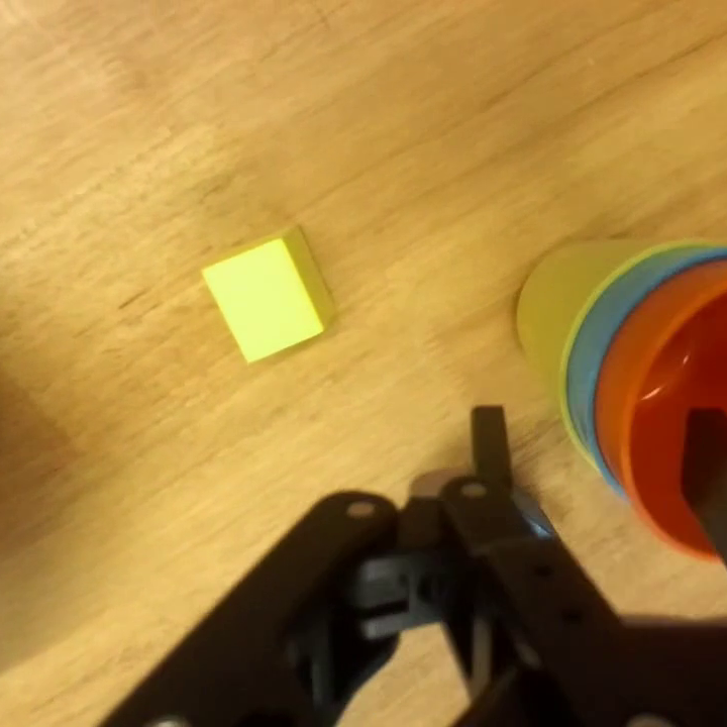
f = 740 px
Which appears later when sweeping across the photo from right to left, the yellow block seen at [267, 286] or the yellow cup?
The yellow block.

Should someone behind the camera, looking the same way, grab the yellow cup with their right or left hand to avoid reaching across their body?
Right.

